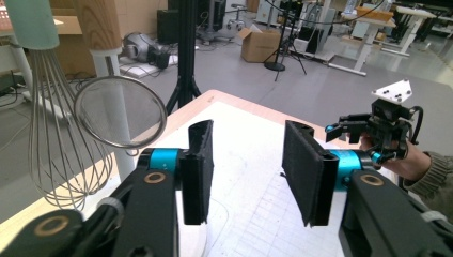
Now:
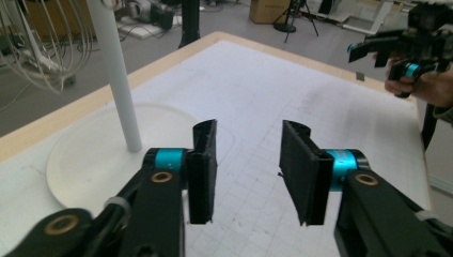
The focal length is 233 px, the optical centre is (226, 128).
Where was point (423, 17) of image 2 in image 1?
[383, 111]
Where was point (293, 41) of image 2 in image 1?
[282, 79]
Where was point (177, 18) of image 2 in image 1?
[173, 58]
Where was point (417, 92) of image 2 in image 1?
[387, 166]
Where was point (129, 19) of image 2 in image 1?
[127, 59]
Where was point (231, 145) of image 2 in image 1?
[225, 220]
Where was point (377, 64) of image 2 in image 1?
[351, 141]
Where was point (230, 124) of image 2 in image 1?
[224, 197]
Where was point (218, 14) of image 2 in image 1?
[211, 53]
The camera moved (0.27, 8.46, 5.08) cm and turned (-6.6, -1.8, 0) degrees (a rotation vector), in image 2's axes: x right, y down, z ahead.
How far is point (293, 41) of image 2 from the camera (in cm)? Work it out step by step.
In image 1: (282, 79)
Lens distortion: small
Without the rotation = (282, 79) rotated by (6.6, 1.8, 0) degrees = (292, 50)
Disparity in y = 50 − 41 = 9 px, too small to triangulate
Estimated depth ≈ 251.4 cm
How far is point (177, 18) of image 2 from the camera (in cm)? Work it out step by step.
In image 1: (173, 58)
Lens distortion: small
Without the rotation = (173, 58) rotated by (6.6, 1.8, 0) degrees = (179, 28)
Disparity in y = 28 − 18 = 10 px
Pixels from centre = 28 − 128 = -100 px
Depth = (focal length × move down − pixels from centre × move ahead) / disparity = (233 × 8.46 − (-100) × 5.08) / 10 = (1971.18 − (-508)) / 10 = 2479.18 / 10 = 247.9 cm
